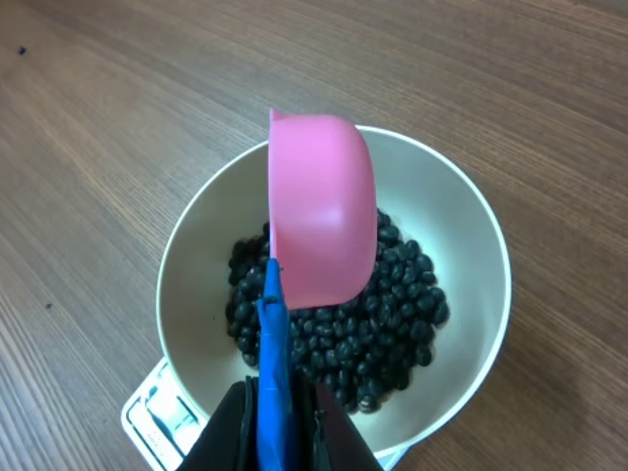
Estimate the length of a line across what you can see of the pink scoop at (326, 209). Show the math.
True size ≈ 3.5 cm
Edge pixels: (269, 209), (376, 209)
Size in pixels = 376 - 269 = 107 px
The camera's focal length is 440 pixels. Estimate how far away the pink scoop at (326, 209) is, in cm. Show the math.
Distance = focal length * true size / size in pixels = 440 * 3.5 / 107 = 14.4 cm
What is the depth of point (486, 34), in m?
0.362
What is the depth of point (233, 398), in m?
0.082
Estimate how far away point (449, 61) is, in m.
0.362
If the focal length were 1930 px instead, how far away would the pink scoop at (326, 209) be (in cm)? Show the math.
Distance = focal length * true size / size in pixels = 1930 * 3.5 / 107 = 63.1 cm
